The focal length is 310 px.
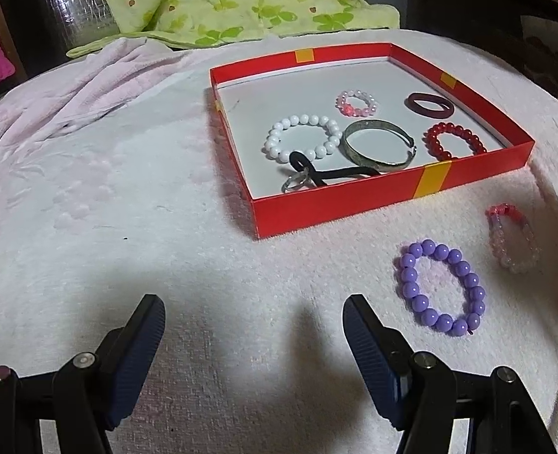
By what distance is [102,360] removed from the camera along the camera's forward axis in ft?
0.235

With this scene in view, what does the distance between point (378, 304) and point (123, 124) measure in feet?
1.180

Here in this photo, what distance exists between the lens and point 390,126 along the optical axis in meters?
0.248

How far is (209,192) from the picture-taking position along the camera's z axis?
23.2 centimetres

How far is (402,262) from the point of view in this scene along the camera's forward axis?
0.164m

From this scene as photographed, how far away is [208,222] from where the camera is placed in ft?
0.691

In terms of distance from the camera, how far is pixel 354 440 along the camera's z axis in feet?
0.370

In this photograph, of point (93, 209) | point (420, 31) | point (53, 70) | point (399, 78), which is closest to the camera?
point (93, 209)

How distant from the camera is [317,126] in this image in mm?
263

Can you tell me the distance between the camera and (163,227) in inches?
8.37

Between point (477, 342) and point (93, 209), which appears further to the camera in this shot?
point (93, 209)

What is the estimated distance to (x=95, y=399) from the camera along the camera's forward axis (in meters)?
0.060

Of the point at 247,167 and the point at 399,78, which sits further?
the point at 399,78

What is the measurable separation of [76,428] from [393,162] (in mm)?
233

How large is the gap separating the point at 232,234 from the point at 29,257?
0.184 metres

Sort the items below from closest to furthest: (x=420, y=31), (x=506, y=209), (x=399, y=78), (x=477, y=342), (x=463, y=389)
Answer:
(x=463, y=389) < (x=477, y=342) < (x=506, y=209) < (x=399, y=78) < (x=420, y=31)

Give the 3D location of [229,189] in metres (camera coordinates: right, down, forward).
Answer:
(-0.038, -0.029, 0.232)

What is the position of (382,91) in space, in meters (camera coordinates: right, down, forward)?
(0.120, -0.151, 0.307)

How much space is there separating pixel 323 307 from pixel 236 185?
120 mm

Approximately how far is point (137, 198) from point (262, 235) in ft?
0.402

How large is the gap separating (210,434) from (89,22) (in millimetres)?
1059

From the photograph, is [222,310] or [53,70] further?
[53,70]

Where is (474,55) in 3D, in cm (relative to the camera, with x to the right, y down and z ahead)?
(40.3, -33.5, 44.9)
